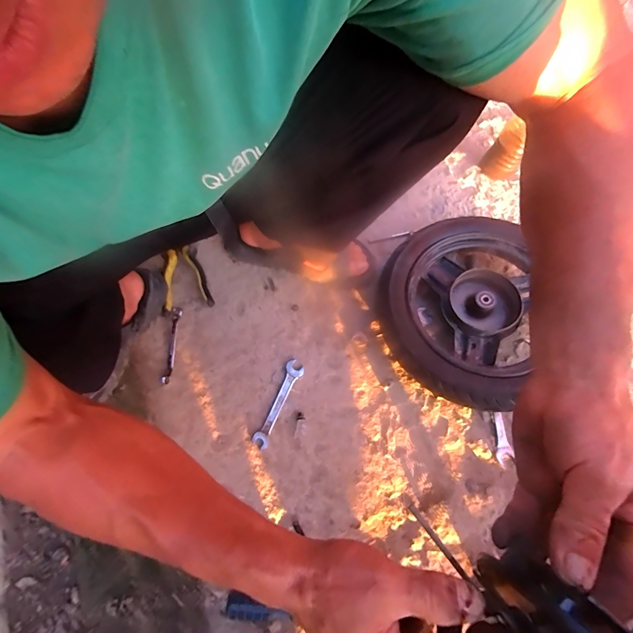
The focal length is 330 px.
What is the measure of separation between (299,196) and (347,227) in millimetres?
87

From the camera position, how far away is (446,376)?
50.8 cm

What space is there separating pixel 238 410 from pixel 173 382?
12.2 cm

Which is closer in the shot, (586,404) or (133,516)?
(586,404)

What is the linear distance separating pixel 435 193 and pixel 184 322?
24.20 inches

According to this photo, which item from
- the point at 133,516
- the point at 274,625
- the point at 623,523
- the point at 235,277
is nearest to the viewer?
the point at 623,523

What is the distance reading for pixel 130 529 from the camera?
9.28 inches

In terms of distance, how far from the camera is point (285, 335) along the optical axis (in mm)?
602

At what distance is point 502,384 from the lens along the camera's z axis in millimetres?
501

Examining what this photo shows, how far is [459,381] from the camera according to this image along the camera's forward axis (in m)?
0.504

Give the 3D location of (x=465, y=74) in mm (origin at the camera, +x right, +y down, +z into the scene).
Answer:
(98, -159, 215)

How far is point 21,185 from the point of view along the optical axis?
0.619 ft

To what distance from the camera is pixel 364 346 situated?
603 mm

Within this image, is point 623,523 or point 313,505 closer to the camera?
point 623,523

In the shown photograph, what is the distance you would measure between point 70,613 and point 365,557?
519 millimetres

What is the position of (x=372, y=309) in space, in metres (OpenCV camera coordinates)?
(0.108, -0.014, 0.632)

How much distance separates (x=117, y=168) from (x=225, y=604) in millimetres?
560

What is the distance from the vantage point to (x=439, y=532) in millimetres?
496

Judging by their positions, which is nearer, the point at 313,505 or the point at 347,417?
the point at 313,505

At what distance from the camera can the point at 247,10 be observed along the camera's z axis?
0.171 meters

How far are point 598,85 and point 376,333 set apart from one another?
44.1cm

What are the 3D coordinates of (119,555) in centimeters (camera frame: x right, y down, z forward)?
(-28.6, 34.8, 47.5)

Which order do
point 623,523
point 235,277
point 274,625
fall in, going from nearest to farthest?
point 623,523, point 274,625, point 235,277
